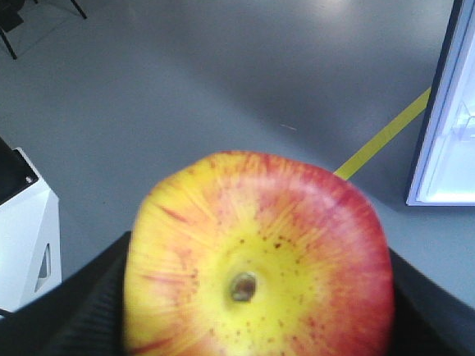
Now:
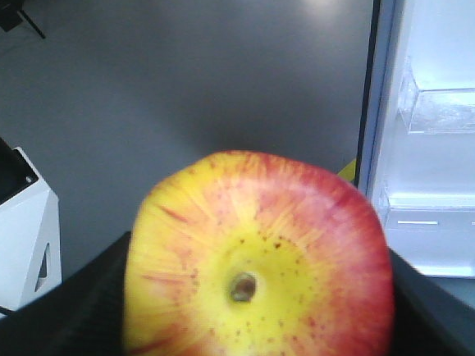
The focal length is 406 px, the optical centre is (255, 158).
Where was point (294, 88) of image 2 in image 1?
[334, 55]
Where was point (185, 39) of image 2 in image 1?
[223, 16]
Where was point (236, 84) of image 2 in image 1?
[277, 54]
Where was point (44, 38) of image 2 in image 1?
[85, 18]
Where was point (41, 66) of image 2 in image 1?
[87, 43]
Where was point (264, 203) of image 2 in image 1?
moved
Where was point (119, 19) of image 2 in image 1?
out of view
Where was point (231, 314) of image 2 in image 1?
moved
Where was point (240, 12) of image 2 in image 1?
out of view
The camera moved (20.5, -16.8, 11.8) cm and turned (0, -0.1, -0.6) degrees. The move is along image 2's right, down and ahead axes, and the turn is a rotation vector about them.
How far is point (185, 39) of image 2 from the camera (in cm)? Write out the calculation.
In image 1: (223, 16)
Lens distortion: small
With the camera's turn undone = (223, 16) rotated by (0, 0.1, 0.6) degrees = (225, 16)
Shift in x = 225 - 185 = 40 px
Pixels from centre = 225 - 255 = -30 px
Depth = (focal length × move right - pixels from centre × move ahead) / shift = (406 × 20.5 - (-30) × 11.8) / 40 = (8323 - (-354)) / 40 = 8677 / 40 = 216.9 cm
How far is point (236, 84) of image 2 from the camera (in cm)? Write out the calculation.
In image 1: (277, 54)
Lens distortion: small
With the camera's turn undone = (277, 54) rotated by (0, 0.1, 0.6) degrees = (279, 54)
Shift in x = 279 - 236 = 43 px
Pixels from centre = 279 - 255 = 24 px
Depth = (focal length × move right - pixels from centre × move ahead) / shift = (406 × 20.5 - 24 × 11.8) / 43 = (8323 - 283.2) / 43 = 8039.8 / 43 = 187.0 cm
